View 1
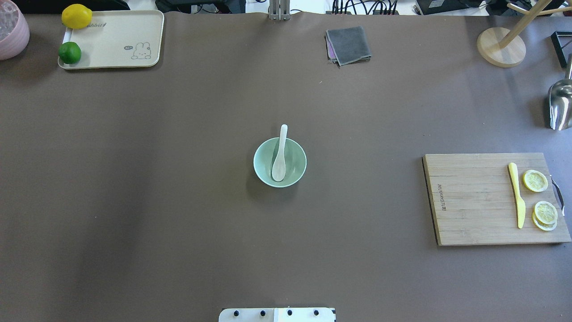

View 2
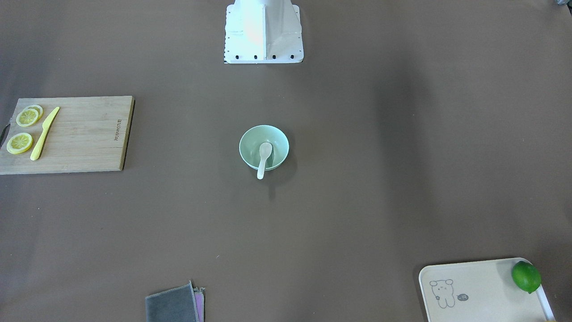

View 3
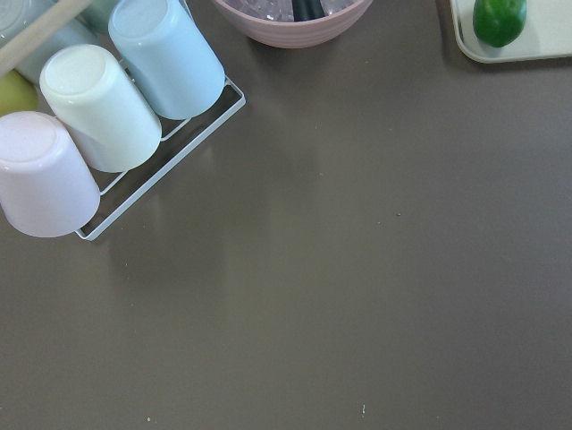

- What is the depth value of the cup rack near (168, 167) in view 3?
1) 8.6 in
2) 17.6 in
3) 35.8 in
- 2
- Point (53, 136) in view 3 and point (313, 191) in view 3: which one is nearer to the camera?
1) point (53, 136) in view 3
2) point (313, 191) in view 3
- 1
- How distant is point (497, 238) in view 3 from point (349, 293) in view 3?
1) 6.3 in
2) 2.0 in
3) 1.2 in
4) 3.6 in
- 1
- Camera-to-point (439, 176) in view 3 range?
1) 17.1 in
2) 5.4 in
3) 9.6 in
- 1
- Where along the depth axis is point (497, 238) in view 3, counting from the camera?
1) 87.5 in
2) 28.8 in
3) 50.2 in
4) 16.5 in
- 4
